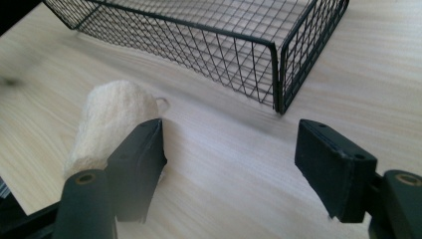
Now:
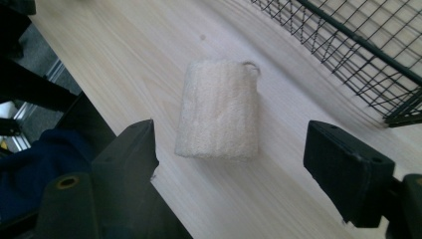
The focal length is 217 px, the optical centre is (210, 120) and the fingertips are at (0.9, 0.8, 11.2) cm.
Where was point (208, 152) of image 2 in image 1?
[89, 155]
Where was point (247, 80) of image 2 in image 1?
[140, 94]
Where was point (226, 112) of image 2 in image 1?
[115, 119]
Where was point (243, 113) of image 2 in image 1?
[134, 119]
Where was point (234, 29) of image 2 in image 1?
[145, 77]
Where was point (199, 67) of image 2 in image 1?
[94, 91]
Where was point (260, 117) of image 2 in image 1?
[168, 138]
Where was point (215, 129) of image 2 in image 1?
[100, 133]
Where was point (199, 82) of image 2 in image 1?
[92, 101]
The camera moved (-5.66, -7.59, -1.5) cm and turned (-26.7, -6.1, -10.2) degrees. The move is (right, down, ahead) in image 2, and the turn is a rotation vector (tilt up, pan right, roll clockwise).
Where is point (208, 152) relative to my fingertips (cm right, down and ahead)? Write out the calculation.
In image 1: (89, 155)
Lens distortion: small
With the camera's turn undone = (89, 155) rotated by (26.7, 6.1, 10.2) degrees = (117, 32)
Disparity in y = 32 − 152 = -120 px
Pixels from centre = 32 − 120 = -88 px
Depth = (focal length × move down − pixels from centre × move ahead) / disparity = (217 × (-7.59) − (-88) × (-1.5)) / (-120) = (-1647.03 − 132) / (-120) = -1779.03 / (-120) = 14.8 cm
Right of the camera = (x − centre x) × depth / focal length = (208 − 210) × 14.8 / 217 = -0.1 cm
Down from the camera = (y − centre y) × depth / focal length = (152 − 120) × 14.8 / 217 = 2.2 cm
From the fingertips = (right, down, depth) − fingertips = (-0.1, 2.2, 14.8) − (0.9, 0.8, 11.2) = (-1.0, 1.4, 3.6) cm
Between the fingers? no
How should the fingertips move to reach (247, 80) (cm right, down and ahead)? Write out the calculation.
In image 1: (140, 94)
Lens distortion: small
With the camera's turn undone = (140, 94) rotated by (26.7, 6.1, 10.2) degrees = (170, -34)
Disparity in y = -34 − 80 = -114 px
Pixels from centre = -34 − 120 = -154 px
Depth = (focal length × move down − pixels from centre × move ahead) / disparity = (217 × (-7.59) − (-154) × (-1.5)) / (-114) = (-1647.03 − 231) / (-114) = -1878.03 / (-114) = 16.5 cm
Right of the camera = (x − centre x) × depth / focal length = (247 − 210) × 16.5 / 217 = 2.8 cm
Down from the camera = (y − centre y) × depth / focal length = (80 − 120) × 16.5 / 217 = -3.0 cm
From the fingertips = (right, down, depth) − fingertips = (2.8, -3.0, 16.5) − (0.9, 0.8, 11.2) = (1.9, -3.8, 5.3) cm
Between the fingers? no
